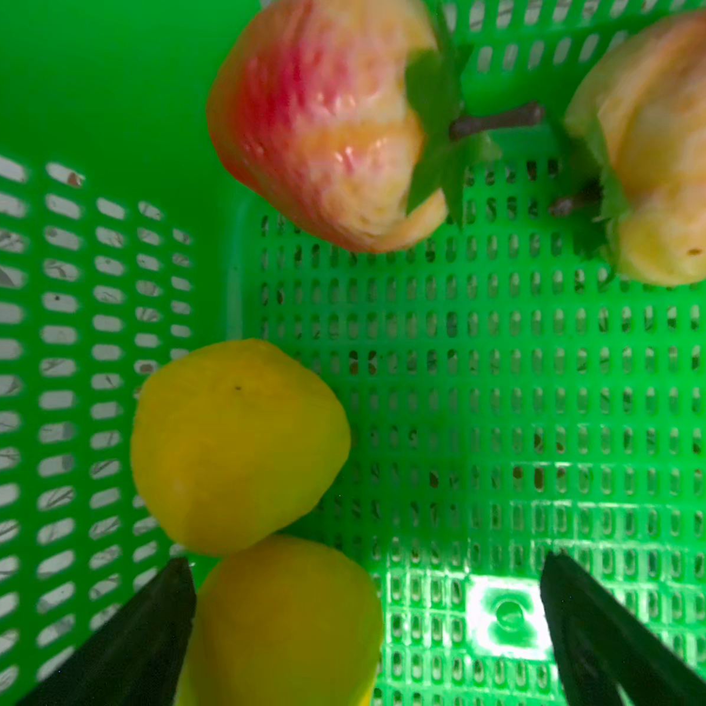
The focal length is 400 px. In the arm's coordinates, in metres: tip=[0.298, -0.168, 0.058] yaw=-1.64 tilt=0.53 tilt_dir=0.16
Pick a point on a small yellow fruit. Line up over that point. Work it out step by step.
Small yellow fruit: pixel (286, 624)
Where the gripper would land: (380, 520)
Gap right in the picture ≈ -0.018 m
Gap up in the picture ≈ -0.009 m
Picture right, in the arm's axes = (cos(yaw), sin(yaw)) = (cos(-1.64), sin(-1.64)) = (-0.069, -0.998)
Picture up, in the arm's axes = (-sin(yaw), cos(yaw)) = (0.998, -0.069)
Move = gap right × picture right + gap up × picture up = -0.018 × (-0.069, -0.998) + (-0.009) × (0.998, -0.069) = (-0.008, 0.019) m
Target = tip + move = (0.298, -0.168) + (-0.008, 0.019) = (0.290, -0.149) m
Length of the move = √((-0.008)² + 0.019²) = 0.021 m
Lined up before the move (within 0.02 m)? 0.021 ≥ 0.02, so no
